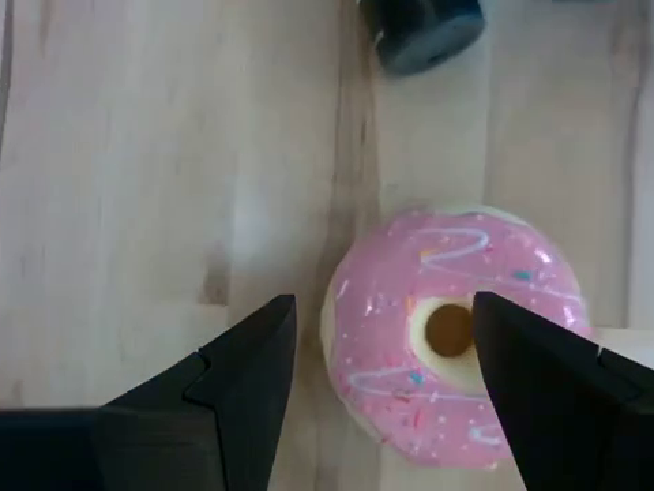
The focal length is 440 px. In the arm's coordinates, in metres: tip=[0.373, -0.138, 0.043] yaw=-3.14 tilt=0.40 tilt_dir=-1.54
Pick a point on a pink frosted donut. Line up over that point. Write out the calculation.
Pink frosted donut: pixel (457, 334)
Where the gripper would land: (390, 307)
Gap right in the picture ≈ 0.022 m
Gap up in the picture ≈ -0.009 m
Picture right, in the arm's axes = (cos(yaw), sin(yaw)) = (cos(-3.14), sin(-3.14)) = (-1.000, -0.002)
Picture up, in the arm's axes = (-sin(yaw), cos(yaw)) = (0.002, -1.000)
Move = gap right * picture right + gap up * picture up = 0.022 * (-1.000, -0.002) + (-0.009) * (0.002, -1.000) = (-0.022, 0.009) m
New position = tip + move = (0.373, -0.138) + (-0.022, 0.009) = (0.351, -0.129) m
Distance to move = sqrt((-0.022)^2 + 0.009^2) = 0.024 m
Already lined up (within 0.02 m)? 0.024 >= 0.02, so no
